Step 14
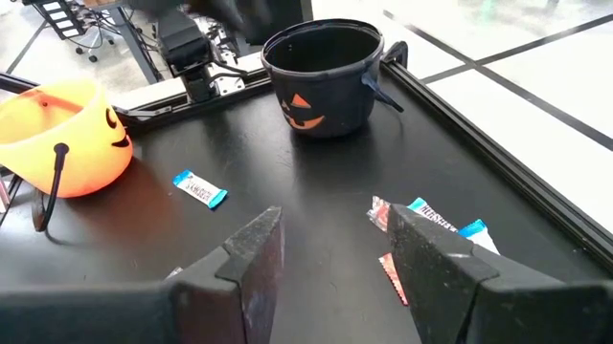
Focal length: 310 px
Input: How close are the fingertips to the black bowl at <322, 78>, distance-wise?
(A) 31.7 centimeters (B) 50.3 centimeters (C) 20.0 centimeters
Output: A
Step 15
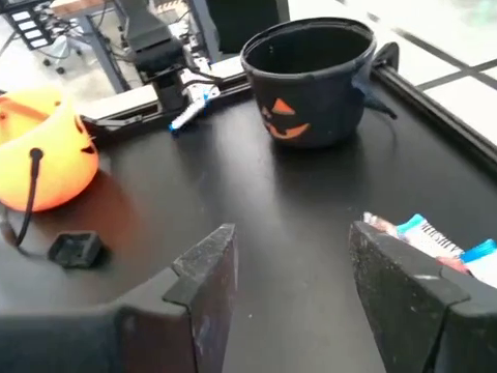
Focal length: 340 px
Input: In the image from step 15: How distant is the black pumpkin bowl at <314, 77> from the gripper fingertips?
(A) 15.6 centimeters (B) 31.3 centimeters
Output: B
